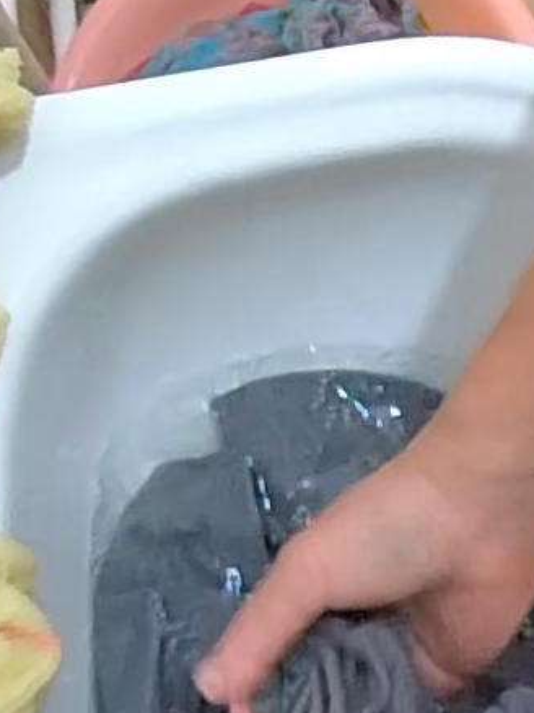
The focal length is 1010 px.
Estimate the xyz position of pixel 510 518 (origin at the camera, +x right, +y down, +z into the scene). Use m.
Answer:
(0.075, 0.049, 0.318)

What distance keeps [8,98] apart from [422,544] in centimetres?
20.5

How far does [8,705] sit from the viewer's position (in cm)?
37.0

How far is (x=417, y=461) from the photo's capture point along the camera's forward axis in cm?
33.0

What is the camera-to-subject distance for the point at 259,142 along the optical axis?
15.91 inches

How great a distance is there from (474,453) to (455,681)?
0.084 meters

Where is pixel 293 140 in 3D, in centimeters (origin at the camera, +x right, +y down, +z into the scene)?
(1.0, -8.8, 40.5)

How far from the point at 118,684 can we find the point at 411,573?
0.582ft

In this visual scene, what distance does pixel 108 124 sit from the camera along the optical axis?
1.310 ft

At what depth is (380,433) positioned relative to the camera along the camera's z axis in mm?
472

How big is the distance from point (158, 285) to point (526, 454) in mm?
189

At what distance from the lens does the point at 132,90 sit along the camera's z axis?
401 mm

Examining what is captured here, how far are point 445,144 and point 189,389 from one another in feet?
0.546

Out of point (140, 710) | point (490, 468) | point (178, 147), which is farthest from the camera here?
point (140, 710)

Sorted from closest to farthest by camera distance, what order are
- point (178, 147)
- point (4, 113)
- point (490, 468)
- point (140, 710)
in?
point (490, 468) < point (4, 113) < point (178, 147) < point (140, 710)

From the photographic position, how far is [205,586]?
470mm

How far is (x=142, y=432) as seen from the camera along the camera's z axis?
0.484 metres

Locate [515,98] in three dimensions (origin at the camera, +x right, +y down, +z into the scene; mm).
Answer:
(103, -107, 401)

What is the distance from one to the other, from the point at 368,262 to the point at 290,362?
0.062 meters

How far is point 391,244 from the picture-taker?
45.3 centimetres

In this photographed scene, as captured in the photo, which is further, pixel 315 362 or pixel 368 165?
pixel 315 362

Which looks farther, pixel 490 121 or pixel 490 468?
pixel 490 121

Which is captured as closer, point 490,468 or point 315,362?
point 490,468
